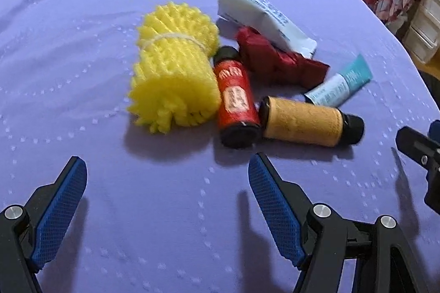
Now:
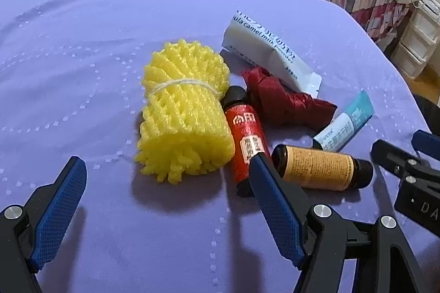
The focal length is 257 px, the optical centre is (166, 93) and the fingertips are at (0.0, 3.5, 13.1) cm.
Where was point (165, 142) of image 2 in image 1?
[151, 89]
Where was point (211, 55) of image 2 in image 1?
[198, 14]
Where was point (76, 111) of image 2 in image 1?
[78, 74]
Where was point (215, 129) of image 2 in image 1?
[195, 73]
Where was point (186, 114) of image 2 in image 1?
[169, 61]
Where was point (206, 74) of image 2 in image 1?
[192, 30]
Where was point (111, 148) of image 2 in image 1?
[109, 105]
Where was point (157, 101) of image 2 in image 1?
[145, 53]
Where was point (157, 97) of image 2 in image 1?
[145, 51]
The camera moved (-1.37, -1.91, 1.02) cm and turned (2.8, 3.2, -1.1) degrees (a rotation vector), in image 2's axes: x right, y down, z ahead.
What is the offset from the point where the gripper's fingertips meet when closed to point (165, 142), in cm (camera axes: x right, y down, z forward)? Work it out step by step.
Same point in image 1: (151, 89)
Lens distortion: small
Corrected for the turn = (151, 89) rotated by (-2.8, -3.2, 1.1) degrees = (136, 101)
Disparity in y = 101 − 142 = -41 px
Pixels from centre = 101 − 93 = 8 px
Depth = (focal length × move down − pixels from centre × move ahead) / disparity = (257 × (-1.91) − 8 × 1.02) / (-41) = (-490.87 − 8.16) / (-41) = -499.03 / (-41) = 12.2 cm
Right of the camera = (x − centre x) × depth / focal length = (165 − 166) × 12.2 / 257 = 0.0 cm
Down from the camera = (y − centre y) × depth / focal length = (142 − 93) × 12.2 / 257 = 2.3 cm
Offset = (right, down, depth) − fingertips = (0.0, 2.3, 12.2) − (0.0, 3.5, 13.1) = (0.0, -1.2, -0.9) cm
If I closed now, would that point be between the fingertips? maybe
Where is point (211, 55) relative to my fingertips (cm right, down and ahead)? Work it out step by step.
Same point in image 1: (198, 14)
Lens distortion: small
Corrected for the turn = (198, 14) rotated by (-2.8, -3.2, 1.1) degrees = (185, 28)
Disparity in y = 28 − 55 = -27 px
Pixels from centre = 28 − 93 = -65 px
Depth = (focal length × move down − pixels from centre × move ahead) / disparity = (257 × (-1.91) − (-65) × 1.02) / (-27) = (-490.87 − (-66.3)) / (-27) = -424.57 / (-27) = 15.7 cm
Right of the camera = (x − centre x) × depth / focal length = (211 − 166) × 15.7 / 257 = 2.7 cm
Down from the camera = (y − centre y) × depth / focal length = (55 − 93) × 15.7 / 257 = -2.3 cm
Offset = (right, down, depth) − fingertips = (2.7, -2.3, 15.7) − (0.0, 3.5, 13.1) = (2.7, -5.8, 2.6) cm
If I closed now, would that point be between the fingertips? no
